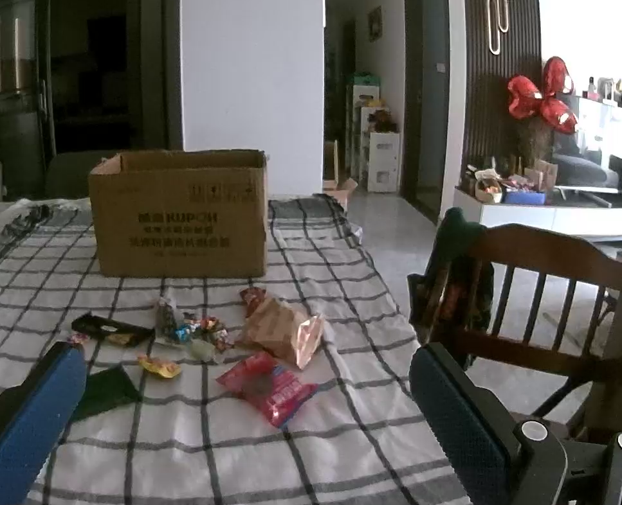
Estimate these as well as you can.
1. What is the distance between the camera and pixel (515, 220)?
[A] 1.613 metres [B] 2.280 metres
[B]
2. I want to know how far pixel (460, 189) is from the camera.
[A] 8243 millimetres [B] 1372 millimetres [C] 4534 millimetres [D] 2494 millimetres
[D]
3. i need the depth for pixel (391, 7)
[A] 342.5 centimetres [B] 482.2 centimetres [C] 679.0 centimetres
[A]
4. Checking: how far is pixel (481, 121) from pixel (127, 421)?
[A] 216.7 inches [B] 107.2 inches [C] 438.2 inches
[B]
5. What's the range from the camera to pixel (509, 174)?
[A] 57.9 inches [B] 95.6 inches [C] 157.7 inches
[B]
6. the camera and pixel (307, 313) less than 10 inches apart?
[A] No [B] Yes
[A]
